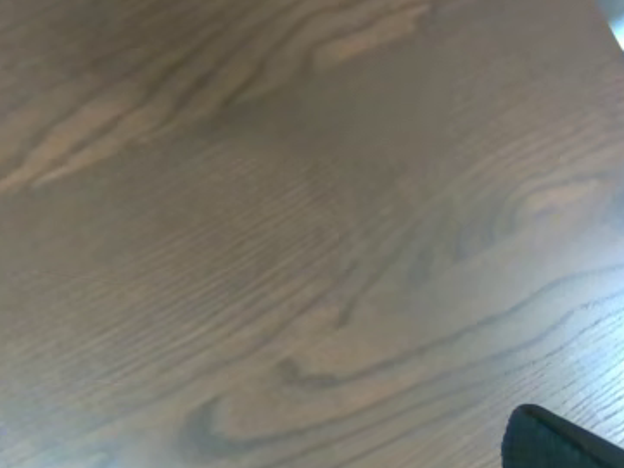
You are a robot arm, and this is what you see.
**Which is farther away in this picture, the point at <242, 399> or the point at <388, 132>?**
point at <388, 132>

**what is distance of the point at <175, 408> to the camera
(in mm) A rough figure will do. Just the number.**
360

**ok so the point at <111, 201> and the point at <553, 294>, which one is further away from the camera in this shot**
point at <553, 294>

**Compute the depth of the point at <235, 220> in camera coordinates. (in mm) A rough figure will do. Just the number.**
396

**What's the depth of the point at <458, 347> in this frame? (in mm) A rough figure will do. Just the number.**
436

